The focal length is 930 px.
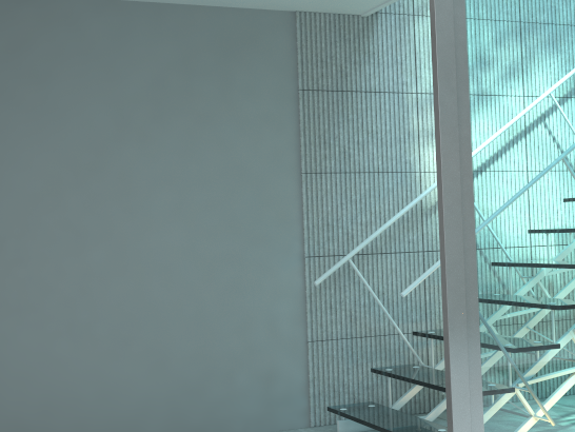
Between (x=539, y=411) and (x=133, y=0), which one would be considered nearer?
(x=539, y=411)

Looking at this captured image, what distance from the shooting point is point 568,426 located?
2.63 metres

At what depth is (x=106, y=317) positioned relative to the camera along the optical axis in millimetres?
4139

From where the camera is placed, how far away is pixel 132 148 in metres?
4.20

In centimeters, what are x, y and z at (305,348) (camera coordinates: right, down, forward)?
(9, 63, 448)

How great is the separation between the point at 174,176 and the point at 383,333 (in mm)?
1303

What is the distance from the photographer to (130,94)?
4.21m

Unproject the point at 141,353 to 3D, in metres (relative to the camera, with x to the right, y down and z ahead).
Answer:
(-0.65, 0.61, 4.19)

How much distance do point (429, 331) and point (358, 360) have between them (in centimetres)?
37

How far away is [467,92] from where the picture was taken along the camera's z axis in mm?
2540

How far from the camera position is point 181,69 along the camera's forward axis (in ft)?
14.1

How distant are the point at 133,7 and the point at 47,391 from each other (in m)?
1.73

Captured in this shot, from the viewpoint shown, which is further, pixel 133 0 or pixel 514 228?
pixel 133 0

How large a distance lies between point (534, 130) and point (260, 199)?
1.98m

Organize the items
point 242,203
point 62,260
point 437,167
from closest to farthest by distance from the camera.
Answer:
point 437,167 < point 62,260 < point 242,203

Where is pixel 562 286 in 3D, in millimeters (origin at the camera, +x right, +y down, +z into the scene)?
(783, 199, 2641)

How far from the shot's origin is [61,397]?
13.3 feet

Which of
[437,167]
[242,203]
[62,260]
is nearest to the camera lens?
[437,167]

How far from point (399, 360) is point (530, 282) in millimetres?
2130

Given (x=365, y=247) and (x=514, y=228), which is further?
(x=365, y=247)

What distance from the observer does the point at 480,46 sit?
2565mm

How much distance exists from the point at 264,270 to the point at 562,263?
6.52ft

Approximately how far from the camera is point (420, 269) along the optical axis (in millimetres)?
4711
